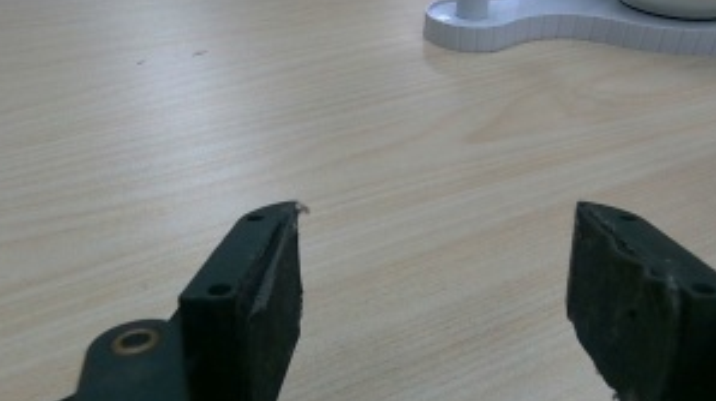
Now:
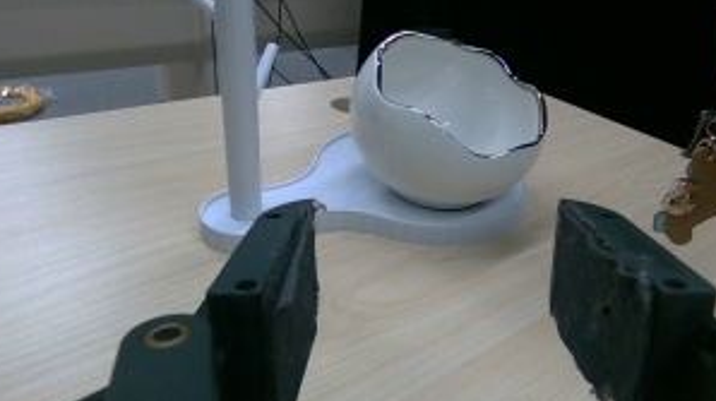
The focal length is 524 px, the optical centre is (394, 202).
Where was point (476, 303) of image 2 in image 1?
out of view
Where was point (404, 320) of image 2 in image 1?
[657, 108]
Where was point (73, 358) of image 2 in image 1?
[330, 110]
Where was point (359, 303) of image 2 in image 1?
[602, 92]
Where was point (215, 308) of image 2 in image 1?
on the gripper
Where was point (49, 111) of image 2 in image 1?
hidden
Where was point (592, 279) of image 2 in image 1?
on the gripper
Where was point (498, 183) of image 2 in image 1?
out of view
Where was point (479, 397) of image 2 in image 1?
out of view
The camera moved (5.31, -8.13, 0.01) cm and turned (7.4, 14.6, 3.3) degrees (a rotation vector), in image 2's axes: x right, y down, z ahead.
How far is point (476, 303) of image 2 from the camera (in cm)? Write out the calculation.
Match in image 1: out of view, so can't triangulate
Depth by eye ~ 30.4 cm
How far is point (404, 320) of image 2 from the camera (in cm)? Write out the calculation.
Match in image 1: (657, 108)
Lens distortion: small
Without the rotation = (657, 108) rotated by (-7.4, -14.6, -3.3) degrees = (500, 172)
Parallax in y = 172 - 320 = -148 px
Pixels from centre = 172 - 202 = -30 px
Depth = (focal length * move down - pixels from centre * move ahead) / parallax = (524 * (-8.13) - (-30) * 0.01) / (-148) = (-4260.12 - (-0.3)) / (-148) = -4259.82 / (-148) = 28.8 cm
